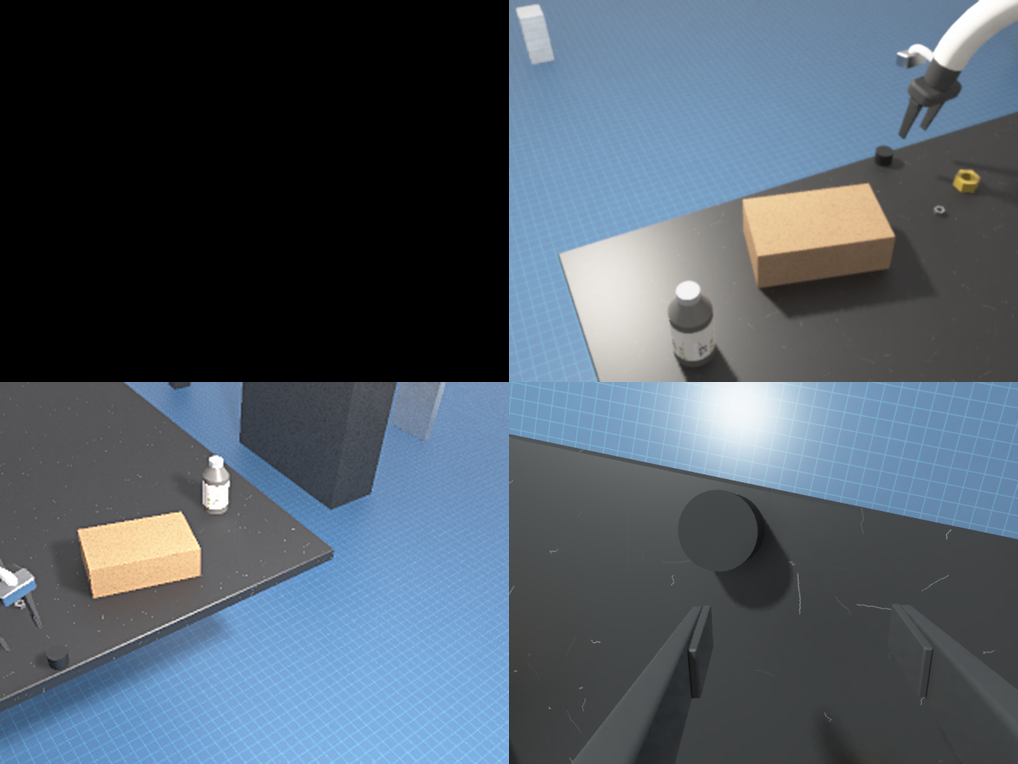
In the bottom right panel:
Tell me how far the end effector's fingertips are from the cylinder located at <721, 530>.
Estimated at 2.4in.
